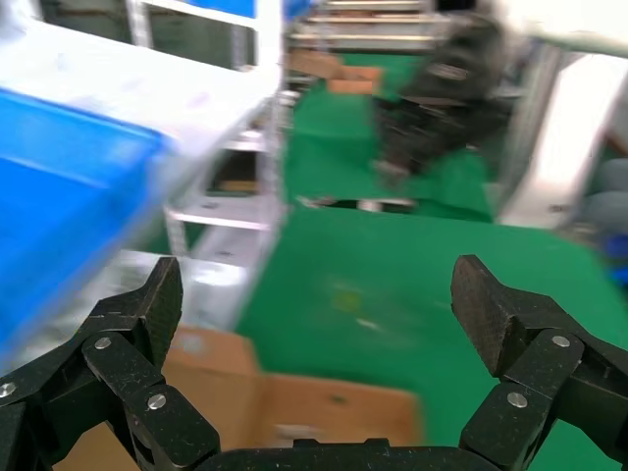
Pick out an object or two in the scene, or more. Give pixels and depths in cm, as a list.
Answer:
- box (281, 422): 49.0 cm

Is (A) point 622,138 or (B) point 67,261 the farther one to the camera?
(A) point 622,138

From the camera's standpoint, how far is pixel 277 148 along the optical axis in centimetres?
80.3

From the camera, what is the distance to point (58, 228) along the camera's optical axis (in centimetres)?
24.5

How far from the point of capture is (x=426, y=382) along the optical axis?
0.540 meters

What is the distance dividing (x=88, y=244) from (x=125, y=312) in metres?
0.198

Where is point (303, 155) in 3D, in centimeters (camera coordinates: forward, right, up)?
(132.6, -3.4, 24.7)

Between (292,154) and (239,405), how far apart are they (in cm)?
97.8

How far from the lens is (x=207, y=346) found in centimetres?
50.8

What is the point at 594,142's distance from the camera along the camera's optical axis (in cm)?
168.5

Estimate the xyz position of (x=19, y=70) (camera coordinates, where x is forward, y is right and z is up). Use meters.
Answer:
(0.523, -0.379, 0.213)

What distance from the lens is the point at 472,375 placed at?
0.548 m

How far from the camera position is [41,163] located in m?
0.403

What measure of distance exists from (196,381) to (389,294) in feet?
1.047

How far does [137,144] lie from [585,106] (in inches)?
68.49

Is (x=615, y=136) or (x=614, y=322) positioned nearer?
(x=614, y=322)

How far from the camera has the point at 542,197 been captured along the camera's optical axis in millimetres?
1849

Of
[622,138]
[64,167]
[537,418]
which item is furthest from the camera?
[622,138]
